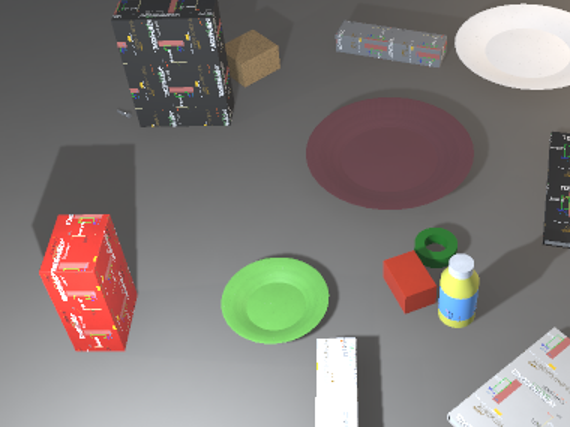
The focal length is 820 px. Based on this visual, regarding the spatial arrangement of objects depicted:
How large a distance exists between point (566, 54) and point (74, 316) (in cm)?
93.7

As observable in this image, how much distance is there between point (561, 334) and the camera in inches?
39.71

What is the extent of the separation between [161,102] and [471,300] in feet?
2.008

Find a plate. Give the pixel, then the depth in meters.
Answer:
(275, 300), 1.098 meters

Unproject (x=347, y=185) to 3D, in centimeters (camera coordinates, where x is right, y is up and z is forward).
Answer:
(9.3, 4.3, 123.0)

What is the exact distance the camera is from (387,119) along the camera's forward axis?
4.352 ft

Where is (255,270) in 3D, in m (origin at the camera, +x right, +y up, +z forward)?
(-0.040, -0.078, 1.122)

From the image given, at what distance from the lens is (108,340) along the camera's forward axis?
3.454ft

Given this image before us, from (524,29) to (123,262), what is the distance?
0.858 meters

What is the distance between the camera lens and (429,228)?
1142mm

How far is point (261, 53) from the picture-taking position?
1.411m

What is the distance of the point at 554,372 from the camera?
3.194 ft

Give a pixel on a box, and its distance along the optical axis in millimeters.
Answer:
[251,57], 1405 millimeters

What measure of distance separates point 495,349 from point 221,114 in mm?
593

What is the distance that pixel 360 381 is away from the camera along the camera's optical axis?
100.6 cm

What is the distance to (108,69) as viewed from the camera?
1500 millimetres
